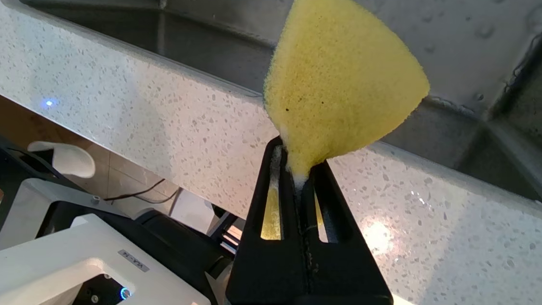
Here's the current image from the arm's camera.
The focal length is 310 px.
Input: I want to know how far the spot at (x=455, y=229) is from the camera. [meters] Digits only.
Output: 0.203
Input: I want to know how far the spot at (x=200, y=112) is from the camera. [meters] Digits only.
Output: 0.248
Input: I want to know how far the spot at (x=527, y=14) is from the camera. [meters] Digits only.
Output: 0.332
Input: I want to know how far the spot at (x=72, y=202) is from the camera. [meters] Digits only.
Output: 0.390
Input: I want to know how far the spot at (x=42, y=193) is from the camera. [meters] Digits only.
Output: 0.381
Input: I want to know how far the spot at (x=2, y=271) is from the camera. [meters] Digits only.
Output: 0.250
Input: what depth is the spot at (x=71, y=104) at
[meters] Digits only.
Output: 0.299
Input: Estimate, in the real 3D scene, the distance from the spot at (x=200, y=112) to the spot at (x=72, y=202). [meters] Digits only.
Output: 0.263
